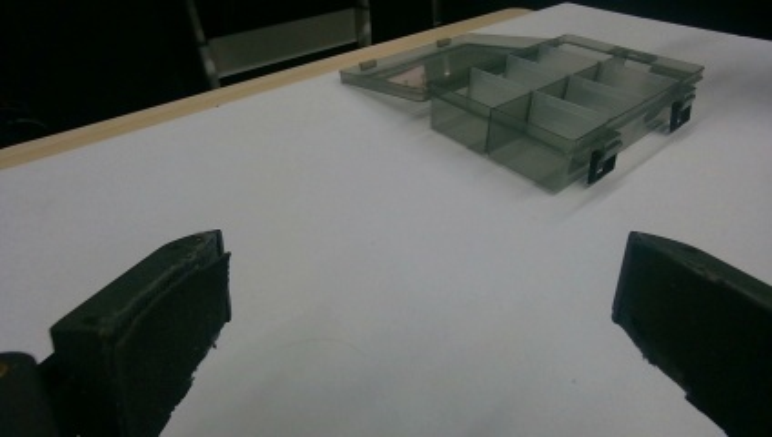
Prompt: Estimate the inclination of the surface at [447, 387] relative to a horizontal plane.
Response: 0 deg

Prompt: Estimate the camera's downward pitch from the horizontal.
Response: 42 deg

